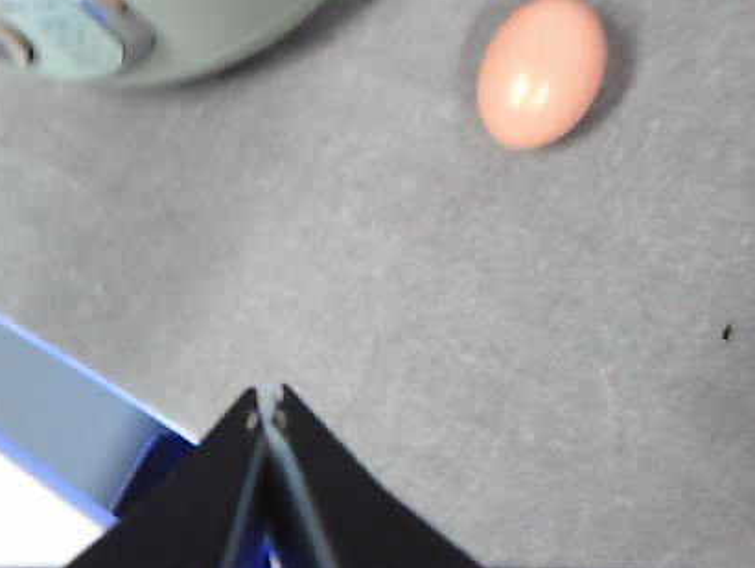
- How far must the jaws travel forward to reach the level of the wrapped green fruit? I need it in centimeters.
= not in the image
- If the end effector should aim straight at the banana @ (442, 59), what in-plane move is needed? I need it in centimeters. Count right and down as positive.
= can't see any banana
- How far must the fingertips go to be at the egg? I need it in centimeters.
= 21.4
